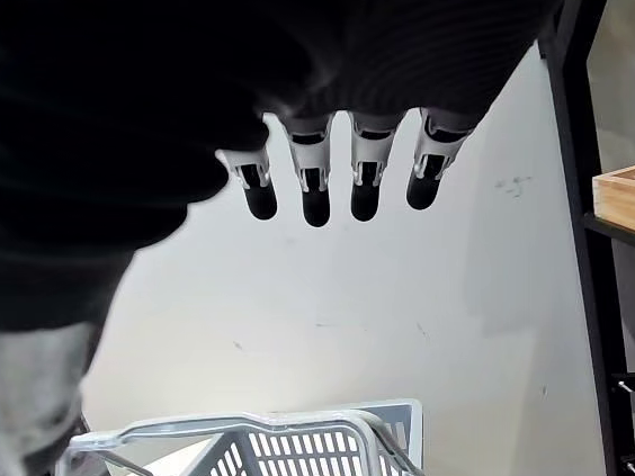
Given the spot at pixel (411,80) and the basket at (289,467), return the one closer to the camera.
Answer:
The spot at pixel (411,80)
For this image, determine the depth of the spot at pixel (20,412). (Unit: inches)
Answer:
Roughly 4.0 in
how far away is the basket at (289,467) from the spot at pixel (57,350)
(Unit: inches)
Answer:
Roughly 19.5 in
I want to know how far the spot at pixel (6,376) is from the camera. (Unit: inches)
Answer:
Roughly 3.7 in
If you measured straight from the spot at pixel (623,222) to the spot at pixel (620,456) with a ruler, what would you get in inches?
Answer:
Roughly 19.5 in
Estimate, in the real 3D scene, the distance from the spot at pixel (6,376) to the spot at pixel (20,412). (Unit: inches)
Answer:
Roughly 0.7 in
